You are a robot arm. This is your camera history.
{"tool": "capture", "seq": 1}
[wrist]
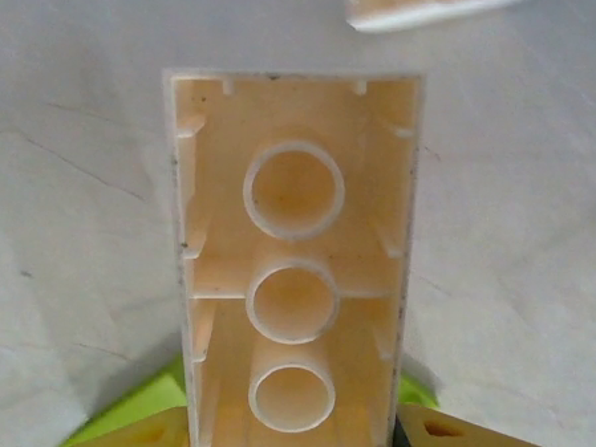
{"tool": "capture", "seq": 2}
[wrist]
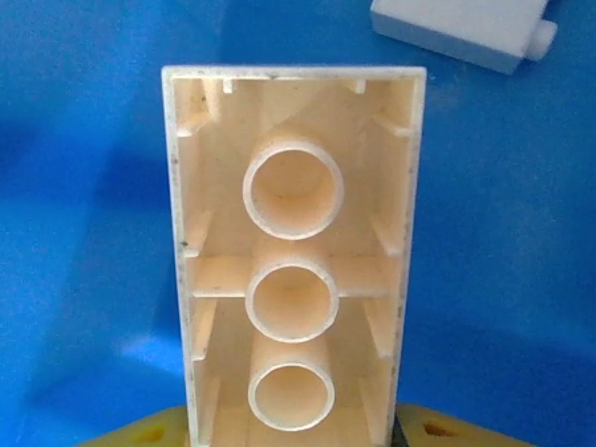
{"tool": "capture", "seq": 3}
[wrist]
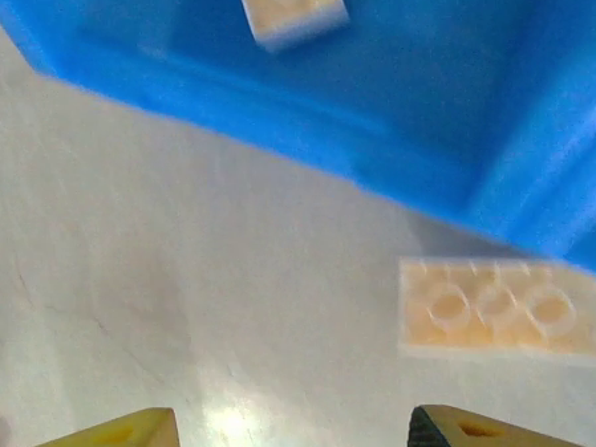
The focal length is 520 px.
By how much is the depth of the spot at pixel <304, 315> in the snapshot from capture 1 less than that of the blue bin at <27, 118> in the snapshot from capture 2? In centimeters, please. 2.5 cm
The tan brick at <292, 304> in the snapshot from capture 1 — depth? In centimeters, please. 7.2 cm
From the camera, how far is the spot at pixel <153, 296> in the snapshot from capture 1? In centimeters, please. 21.0 cm
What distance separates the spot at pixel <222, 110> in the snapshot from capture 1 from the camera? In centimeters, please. 6.7 cm
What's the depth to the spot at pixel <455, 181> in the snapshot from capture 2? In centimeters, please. 14.2 cm
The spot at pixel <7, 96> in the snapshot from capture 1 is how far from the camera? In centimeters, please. 20.8 cm
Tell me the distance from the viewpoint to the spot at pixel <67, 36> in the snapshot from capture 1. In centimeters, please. 20.2 cm
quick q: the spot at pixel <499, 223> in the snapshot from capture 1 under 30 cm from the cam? Yes
